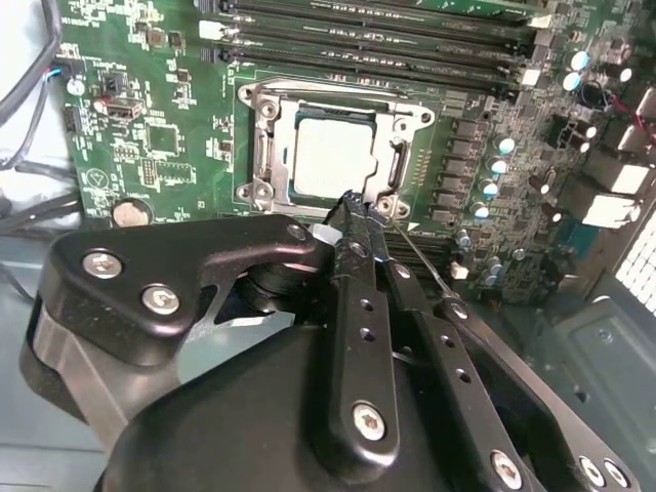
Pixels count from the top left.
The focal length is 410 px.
how far is the cpu cover at (269, 154) from the thin metal rod at (424, 259) in real life
(1) 165 millimetres (2) 114 millimetres (3) 239 millimetres
2

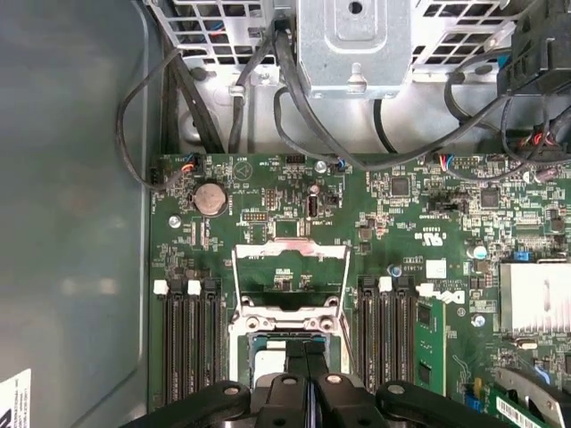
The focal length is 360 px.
how far is pixel (445, 166) from the cpu cover at (303, 246) in real life
(1) 289 millimetres (2) 98 millimetres (3) 169 millimetres
2

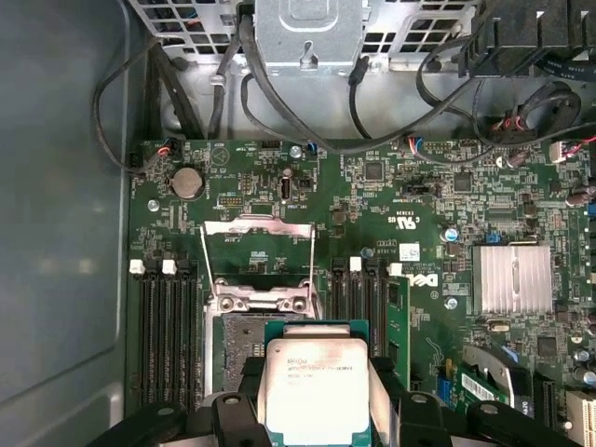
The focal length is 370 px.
how far is the metal cover at (258, 226) from pixel (54, 403) in real life
(1) 83 millimetres (2) 240 millimetres (3) 408 millimetres (4) 142 millimetres
4

